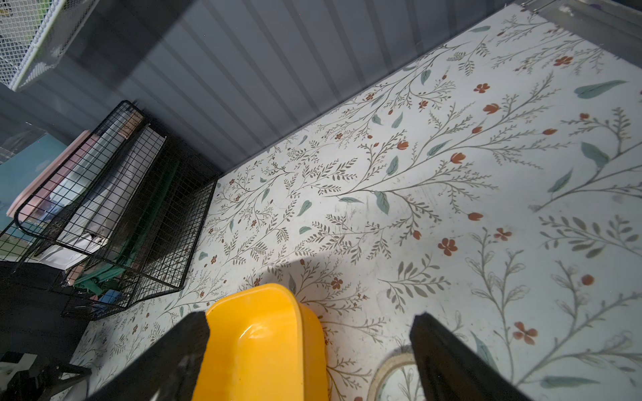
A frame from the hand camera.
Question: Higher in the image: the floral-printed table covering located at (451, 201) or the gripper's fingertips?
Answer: the floral-printed table covering located at (451, 201)

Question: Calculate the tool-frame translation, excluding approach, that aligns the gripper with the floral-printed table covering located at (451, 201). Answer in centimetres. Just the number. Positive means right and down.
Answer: 15.4, 2.8

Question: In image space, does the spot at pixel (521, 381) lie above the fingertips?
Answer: no

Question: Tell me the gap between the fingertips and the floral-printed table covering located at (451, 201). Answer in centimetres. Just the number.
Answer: 22.3

